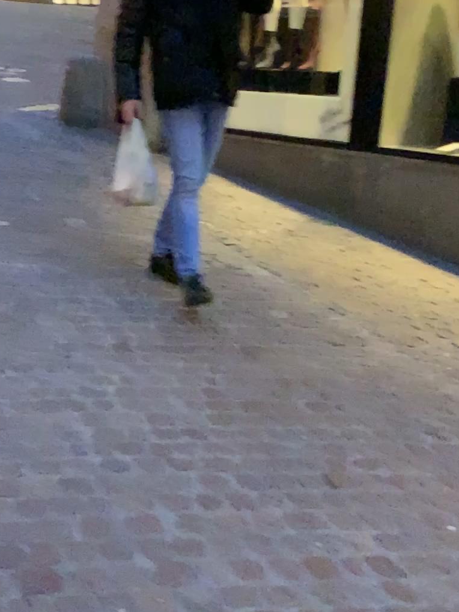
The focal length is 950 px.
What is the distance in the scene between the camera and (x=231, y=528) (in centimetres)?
241

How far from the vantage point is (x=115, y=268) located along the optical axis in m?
4.47

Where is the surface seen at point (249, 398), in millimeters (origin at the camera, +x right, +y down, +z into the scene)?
(71, 319, 3297)

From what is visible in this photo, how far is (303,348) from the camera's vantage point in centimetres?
386

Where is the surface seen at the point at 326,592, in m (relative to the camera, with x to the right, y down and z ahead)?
(0.23, 0.67, 2.20)

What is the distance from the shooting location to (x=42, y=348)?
3.44m

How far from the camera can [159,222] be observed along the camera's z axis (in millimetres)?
4074

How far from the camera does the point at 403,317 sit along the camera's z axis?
174 inches

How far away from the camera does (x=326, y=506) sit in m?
2.63

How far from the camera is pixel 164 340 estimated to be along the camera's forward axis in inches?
146

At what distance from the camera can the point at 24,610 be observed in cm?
193

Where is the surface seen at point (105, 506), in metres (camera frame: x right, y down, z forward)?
(-0.32, 0.51, 2.41)
